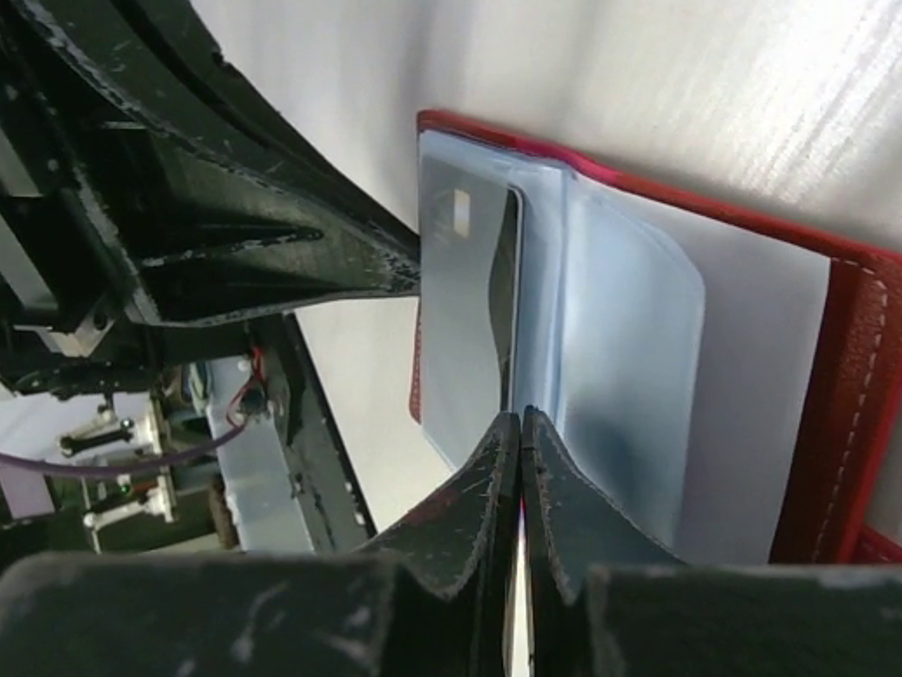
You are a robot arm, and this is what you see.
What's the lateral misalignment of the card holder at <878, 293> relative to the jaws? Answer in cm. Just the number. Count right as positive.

+4.9

